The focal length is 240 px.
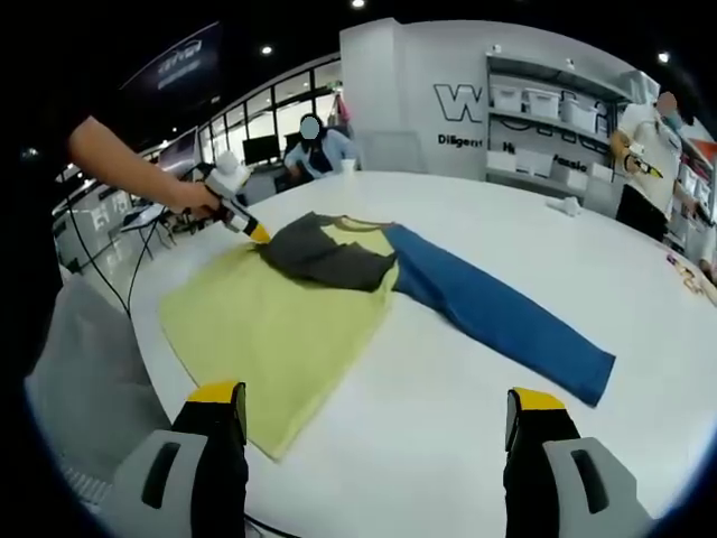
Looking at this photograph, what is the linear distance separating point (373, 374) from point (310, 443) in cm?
8.4

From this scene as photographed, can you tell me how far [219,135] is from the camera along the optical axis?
13.836ft

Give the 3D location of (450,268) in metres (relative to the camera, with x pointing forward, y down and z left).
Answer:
(0.332, -0.018, -0.115)

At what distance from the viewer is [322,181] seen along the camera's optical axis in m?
1.020

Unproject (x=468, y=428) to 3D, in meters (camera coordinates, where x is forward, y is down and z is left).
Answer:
(0.149, 0.116, -0.076)

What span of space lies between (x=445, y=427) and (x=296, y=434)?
0.386 feet

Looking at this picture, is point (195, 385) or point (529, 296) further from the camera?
point (529, 296)

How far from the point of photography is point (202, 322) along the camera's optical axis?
0.265 metres

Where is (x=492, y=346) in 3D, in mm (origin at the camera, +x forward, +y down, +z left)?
(214, 68, -123)

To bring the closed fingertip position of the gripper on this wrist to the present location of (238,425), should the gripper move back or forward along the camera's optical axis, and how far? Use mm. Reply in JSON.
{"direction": "back", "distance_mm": 56}

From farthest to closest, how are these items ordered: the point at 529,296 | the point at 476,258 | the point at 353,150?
the point at 353,150 → the point at 476,258 → the point at 529,296

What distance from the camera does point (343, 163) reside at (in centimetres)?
103.1

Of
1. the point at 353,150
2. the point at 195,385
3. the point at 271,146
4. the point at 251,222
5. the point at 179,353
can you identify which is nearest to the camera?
the point at 195,385

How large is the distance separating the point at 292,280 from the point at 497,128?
8.625ft

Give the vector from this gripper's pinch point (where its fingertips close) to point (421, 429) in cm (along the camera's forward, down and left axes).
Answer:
(2.7, 6.0, -2.7)

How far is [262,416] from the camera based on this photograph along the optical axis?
6.43 inches

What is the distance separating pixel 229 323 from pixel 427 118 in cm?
278.0

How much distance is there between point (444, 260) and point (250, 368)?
0.300 meters

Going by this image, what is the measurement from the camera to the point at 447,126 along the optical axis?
2.115 meters

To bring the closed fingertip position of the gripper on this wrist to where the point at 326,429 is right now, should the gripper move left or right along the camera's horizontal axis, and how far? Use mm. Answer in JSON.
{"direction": "left", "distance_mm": 47}

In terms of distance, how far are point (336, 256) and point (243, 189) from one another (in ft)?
8.351

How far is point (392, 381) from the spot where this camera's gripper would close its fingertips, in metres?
0.076

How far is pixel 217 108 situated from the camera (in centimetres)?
361.7

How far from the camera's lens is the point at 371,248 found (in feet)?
1.314

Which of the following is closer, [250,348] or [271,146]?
[250,348]

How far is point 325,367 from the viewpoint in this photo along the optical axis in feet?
0.694
